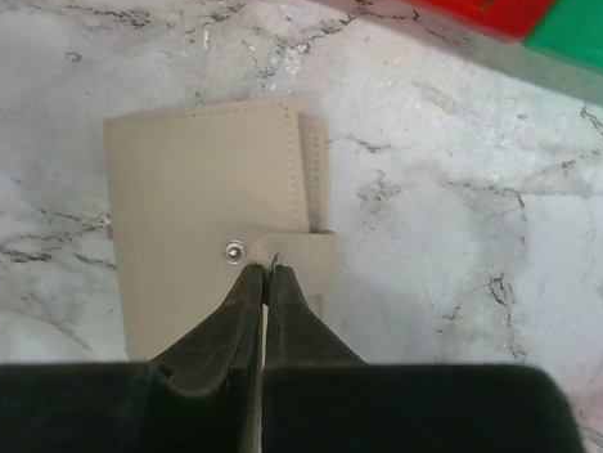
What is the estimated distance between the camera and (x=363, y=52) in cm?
18.4

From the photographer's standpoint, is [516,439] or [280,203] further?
[280,203]

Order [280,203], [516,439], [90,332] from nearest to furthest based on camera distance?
[516,439] → [280,203] → [90,332]

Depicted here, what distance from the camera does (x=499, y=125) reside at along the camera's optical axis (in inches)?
7.37

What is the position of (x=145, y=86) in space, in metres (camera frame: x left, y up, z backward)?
(0.059, 0.053, -0.188)

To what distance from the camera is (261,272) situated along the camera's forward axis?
0.462 feet

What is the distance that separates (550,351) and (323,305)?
0.093 meters

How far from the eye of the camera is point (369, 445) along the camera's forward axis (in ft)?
0.102

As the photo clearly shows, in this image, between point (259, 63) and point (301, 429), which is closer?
point (301, 429)

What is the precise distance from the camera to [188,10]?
182mm

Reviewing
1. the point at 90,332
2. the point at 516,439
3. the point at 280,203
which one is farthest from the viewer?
the point at 90,332

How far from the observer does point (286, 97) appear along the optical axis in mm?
187

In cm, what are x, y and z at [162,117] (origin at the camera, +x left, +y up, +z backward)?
(5.0, 3.9, -18.0)

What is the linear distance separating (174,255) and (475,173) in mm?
117

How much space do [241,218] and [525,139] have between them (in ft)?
0.358

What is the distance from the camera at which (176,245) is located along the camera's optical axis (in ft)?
0.608

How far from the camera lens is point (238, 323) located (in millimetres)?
98

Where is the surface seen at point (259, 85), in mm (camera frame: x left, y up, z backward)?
(16, 52, -187)

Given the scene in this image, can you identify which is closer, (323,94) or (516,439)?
(516,439)

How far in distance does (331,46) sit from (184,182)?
73 mm

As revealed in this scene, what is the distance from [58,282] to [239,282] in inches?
4.41

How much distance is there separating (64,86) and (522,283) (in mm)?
192

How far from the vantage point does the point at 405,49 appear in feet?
0.601
